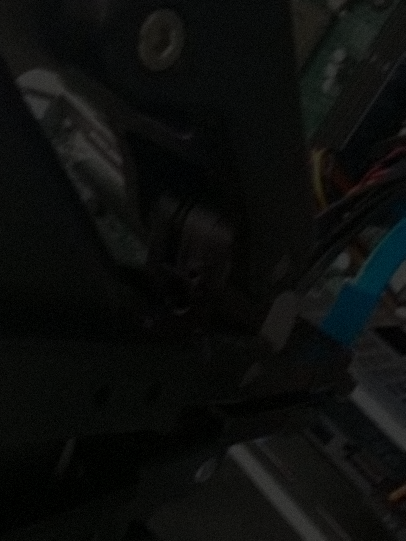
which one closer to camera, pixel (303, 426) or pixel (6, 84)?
Pixel (6, 84), I think.
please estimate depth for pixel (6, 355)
It's 0.066 m away.
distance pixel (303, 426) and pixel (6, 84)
approx 0.107 m
